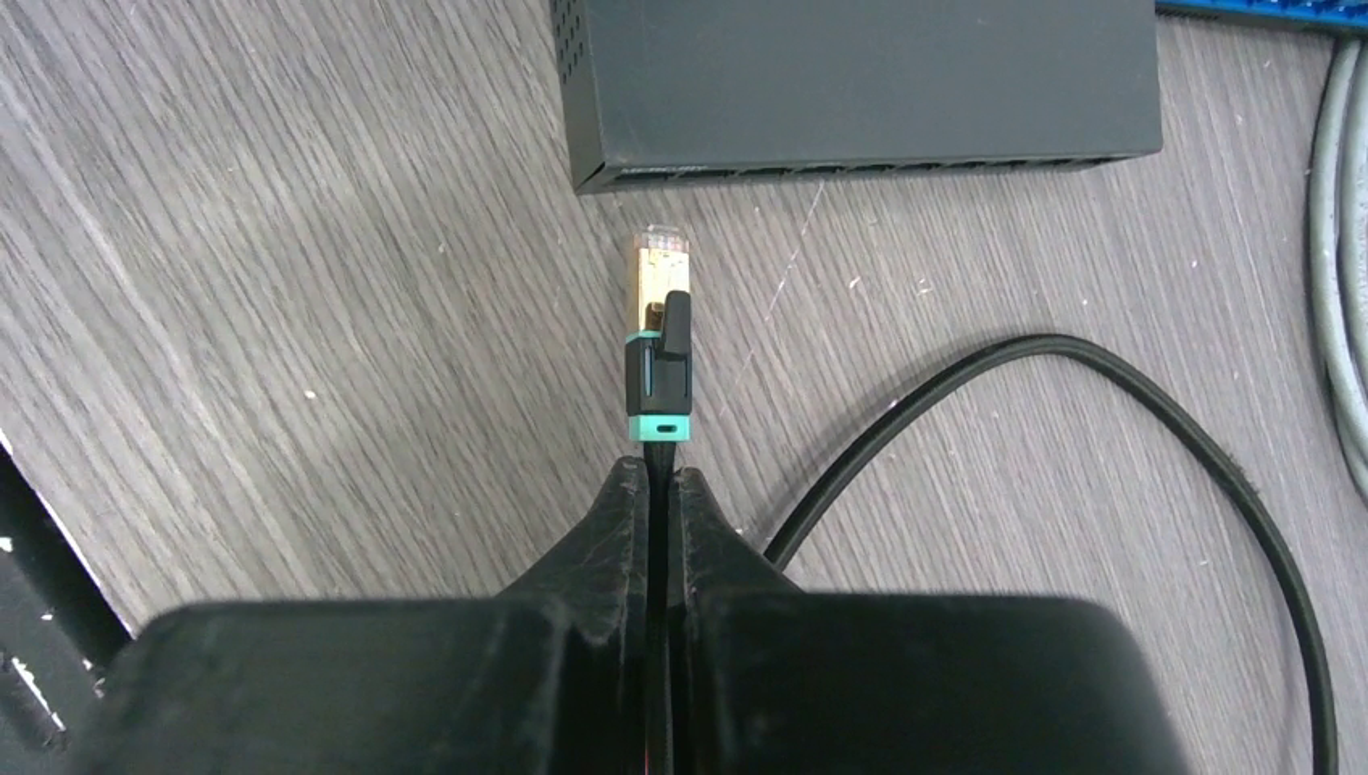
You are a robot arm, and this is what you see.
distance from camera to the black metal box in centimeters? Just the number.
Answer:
13.5
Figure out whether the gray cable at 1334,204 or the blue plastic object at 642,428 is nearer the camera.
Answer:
blue plastic object
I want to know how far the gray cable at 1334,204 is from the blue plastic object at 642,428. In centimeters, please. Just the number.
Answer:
27.7
